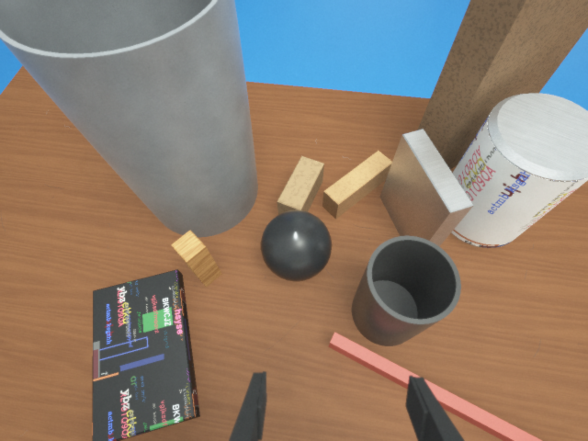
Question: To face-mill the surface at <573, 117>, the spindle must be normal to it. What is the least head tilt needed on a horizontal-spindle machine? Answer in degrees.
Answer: ~90 degrees.

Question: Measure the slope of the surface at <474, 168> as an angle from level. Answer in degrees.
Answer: ~90 degrees.

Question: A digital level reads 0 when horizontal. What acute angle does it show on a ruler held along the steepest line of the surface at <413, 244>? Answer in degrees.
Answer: ~89 degrees.

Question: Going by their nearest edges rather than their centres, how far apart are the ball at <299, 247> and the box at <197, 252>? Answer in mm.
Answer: ~37 mm.

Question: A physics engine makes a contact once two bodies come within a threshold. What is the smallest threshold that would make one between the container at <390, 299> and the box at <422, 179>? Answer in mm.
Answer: ~24 mm.

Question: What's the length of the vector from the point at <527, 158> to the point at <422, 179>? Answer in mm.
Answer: ~63 mm.

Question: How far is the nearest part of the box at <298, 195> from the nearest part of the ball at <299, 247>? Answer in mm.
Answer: ~4 mm.

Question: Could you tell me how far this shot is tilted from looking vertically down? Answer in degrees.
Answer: ~28 degrees.

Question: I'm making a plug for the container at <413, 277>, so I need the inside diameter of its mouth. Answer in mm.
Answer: ~49 mm.

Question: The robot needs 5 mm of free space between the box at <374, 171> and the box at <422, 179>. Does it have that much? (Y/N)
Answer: Y.

